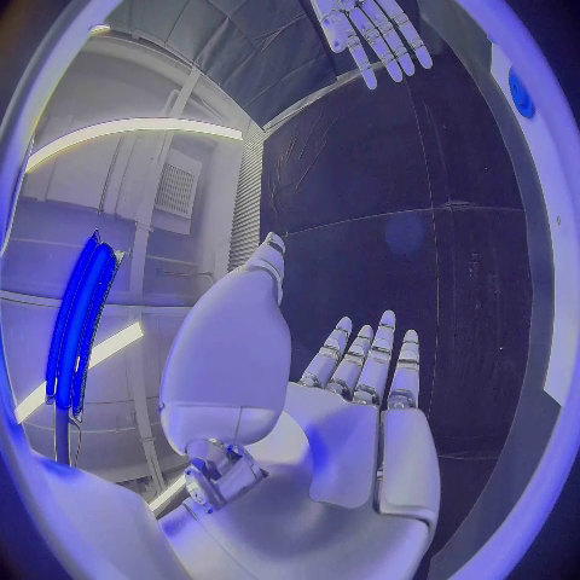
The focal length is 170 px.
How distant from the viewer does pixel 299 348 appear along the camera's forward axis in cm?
86.7

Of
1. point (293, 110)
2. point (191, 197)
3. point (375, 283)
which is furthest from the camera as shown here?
point (191, 197)

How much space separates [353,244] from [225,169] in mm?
1757

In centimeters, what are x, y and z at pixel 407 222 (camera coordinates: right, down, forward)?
(45.5, -21.9, 53.1)

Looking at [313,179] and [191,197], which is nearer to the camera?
[313,179]

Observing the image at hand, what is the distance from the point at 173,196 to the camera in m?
1.575

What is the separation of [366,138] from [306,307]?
769 millimetres

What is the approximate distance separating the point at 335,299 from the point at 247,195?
1.101 metres

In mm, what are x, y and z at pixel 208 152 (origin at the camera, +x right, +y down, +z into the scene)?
(-1184, -1575, 1820)

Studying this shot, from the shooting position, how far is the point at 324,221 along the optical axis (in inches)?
31.28

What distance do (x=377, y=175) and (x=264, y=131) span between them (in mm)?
1171

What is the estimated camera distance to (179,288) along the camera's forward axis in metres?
1.794

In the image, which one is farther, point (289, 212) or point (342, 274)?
point (289, 212)

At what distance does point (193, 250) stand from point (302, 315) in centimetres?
177.3

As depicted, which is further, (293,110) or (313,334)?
(293,110)

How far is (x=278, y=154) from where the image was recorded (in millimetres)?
1056

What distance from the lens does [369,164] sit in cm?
63.1

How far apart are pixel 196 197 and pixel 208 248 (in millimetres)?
724

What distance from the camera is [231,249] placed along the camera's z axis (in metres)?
1.461

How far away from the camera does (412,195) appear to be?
1.675 ft

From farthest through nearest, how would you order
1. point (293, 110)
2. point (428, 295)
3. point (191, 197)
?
point (191, 197), point (293, 110), point (428, 295)

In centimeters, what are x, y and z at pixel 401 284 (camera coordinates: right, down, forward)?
(42.0, -2.3, 54.7)

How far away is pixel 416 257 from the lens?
51.1 cm
